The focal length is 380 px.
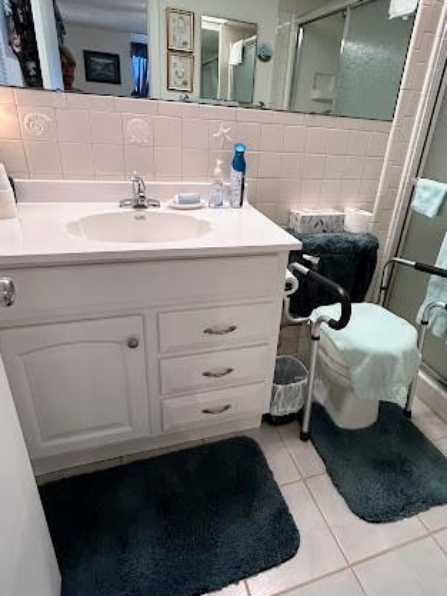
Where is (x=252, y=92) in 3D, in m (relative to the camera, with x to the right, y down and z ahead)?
(0.12, -0.81, 1.48)

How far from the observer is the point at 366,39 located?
1571 mm

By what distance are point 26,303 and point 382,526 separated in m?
1.27

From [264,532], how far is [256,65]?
1.65 meters

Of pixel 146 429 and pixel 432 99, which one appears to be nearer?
pixel 146 429

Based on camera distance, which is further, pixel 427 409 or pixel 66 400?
pixel 427 409

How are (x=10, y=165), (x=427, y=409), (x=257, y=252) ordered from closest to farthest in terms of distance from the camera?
(x=257, y=252) < (x=10, y=165) < (x=427, y=409)

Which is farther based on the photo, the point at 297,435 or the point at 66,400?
the point at 297,435

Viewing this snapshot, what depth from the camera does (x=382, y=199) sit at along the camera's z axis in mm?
1771

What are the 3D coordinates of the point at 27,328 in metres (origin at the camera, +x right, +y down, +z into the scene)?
(-0.51, 0.08, 1.05)

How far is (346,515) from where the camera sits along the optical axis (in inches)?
48.5

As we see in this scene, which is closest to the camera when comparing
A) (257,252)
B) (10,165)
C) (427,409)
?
(257,252)

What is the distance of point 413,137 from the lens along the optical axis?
5.46 feet

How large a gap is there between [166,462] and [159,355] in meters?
0.47

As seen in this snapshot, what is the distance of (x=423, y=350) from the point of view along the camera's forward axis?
180 centimetres

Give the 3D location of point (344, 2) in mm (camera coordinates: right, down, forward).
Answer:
(495, -1192, 1487)

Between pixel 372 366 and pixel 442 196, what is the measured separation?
83cm

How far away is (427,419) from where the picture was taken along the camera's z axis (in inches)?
64.4

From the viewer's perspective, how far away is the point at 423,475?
1357 mm

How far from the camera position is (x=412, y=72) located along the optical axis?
5.12 ft

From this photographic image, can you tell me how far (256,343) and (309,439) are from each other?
538mm

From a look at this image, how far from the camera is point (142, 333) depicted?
1.15 meters

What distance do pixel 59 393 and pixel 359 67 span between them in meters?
1.73
